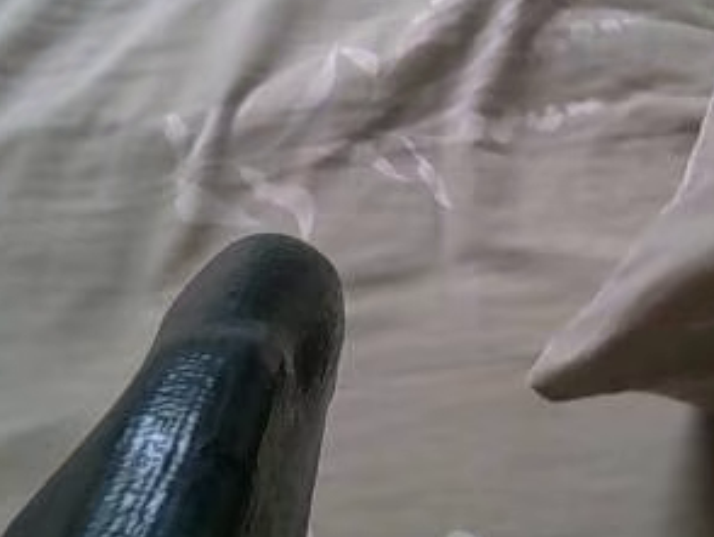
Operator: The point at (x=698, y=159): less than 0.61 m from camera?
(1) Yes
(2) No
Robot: 1
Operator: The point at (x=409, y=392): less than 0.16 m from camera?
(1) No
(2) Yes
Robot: 1
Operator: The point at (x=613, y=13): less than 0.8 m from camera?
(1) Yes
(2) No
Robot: 1
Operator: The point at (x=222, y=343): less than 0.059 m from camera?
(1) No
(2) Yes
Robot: 1
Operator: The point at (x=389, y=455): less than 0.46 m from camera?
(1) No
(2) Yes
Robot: 2
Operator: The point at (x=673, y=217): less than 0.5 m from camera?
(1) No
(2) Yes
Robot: 2
